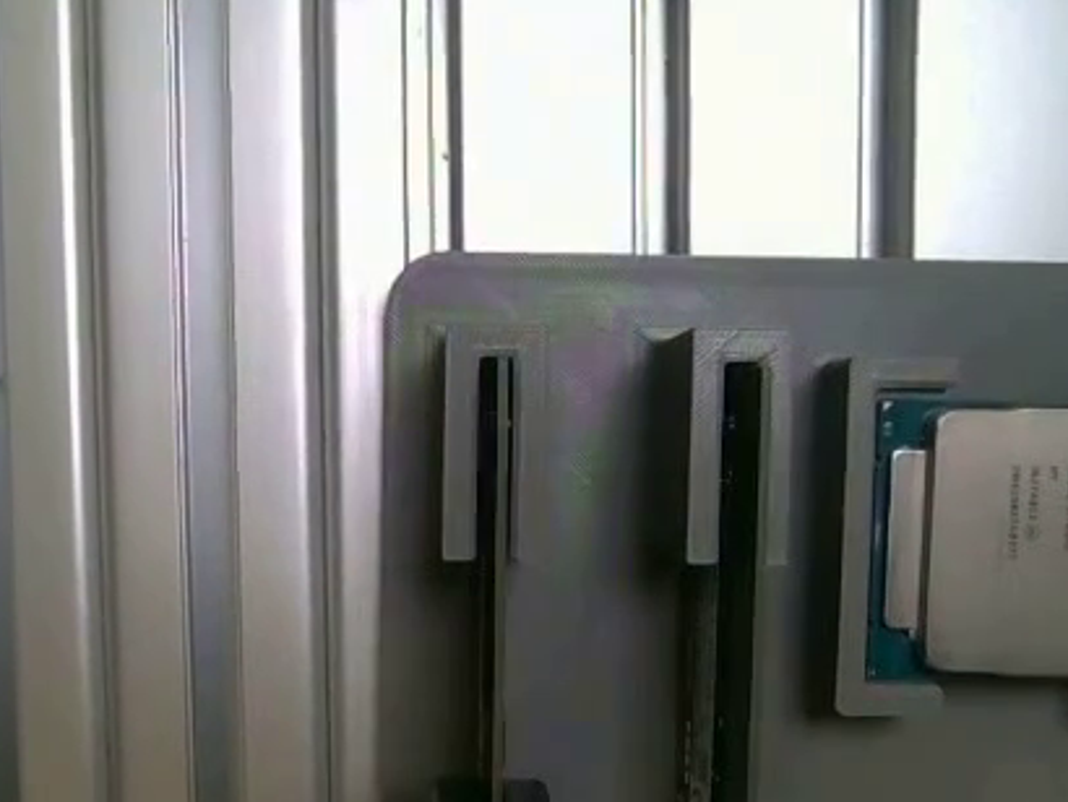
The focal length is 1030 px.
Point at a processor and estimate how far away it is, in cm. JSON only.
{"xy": [1022, 540], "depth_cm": 15.9}
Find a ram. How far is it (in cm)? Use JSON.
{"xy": [485, 540], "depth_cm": 15.7}
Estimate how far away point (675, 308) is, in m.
0.172
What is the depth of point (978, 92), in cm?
17.7
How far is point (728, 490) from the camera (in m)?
0.153
